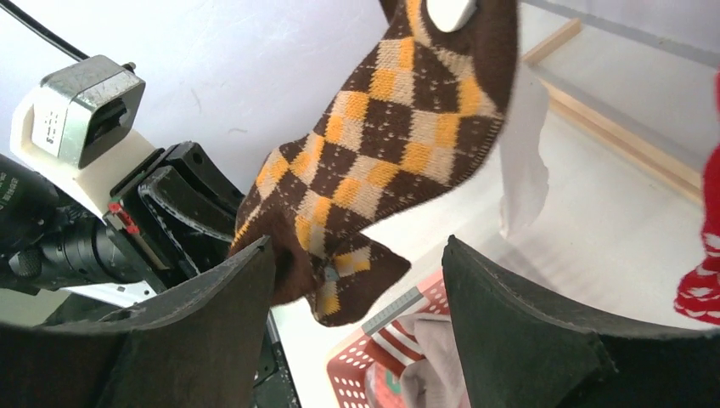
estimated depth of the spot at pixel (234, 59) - 63.8 cm.
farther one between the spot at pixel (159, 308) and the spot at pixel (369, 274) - The spot at pixel (369, 274).
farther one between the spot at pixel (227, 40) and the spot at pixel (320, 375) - The spot at pixel (227, 40).
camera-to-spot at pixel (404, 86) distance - 11.9 cm.
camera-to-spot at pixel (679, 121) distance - 45.2 cm.
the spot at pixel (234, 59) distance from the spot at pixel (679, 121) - 66.5 cm.
